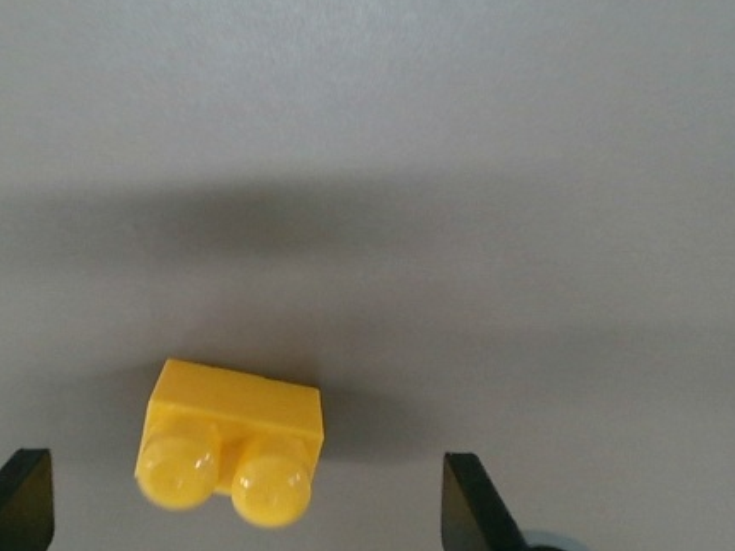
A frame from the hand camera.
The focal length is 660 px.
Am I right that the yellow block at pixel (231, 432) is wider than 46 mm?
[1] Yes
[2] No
1
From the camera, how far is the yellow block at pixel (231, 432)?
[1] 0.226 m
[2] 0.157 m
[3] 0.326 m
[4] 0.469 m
1
